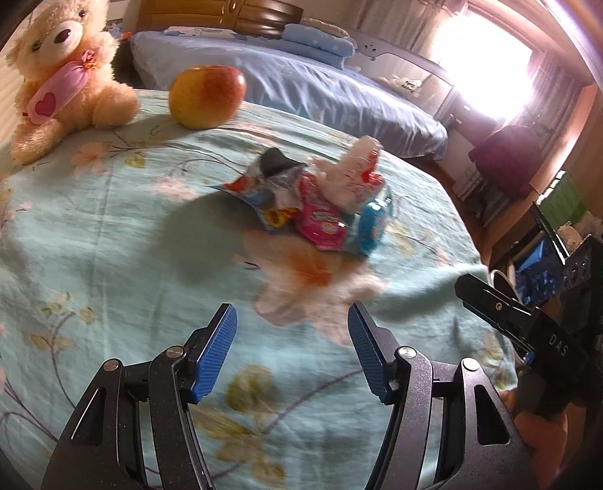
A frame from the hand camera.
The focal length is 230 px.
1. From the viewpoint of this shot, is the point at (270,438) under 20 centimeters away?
Yes.
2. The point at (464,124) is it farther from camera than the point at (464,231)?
Yes.
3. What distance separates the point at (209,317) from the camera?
Looks like 11.9 centimeters.
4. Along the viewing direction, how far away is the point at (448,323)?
The camera is 18.0 centimeters from the point at (448,323).
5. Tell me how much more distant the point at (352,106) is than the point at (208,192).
Looks like 36.2 centimeters.
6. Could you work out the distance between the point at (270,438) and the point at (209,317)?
That's roughly 7.5 centimeters.
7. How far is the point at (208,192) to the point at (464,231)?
Around 37.6 centimeters.
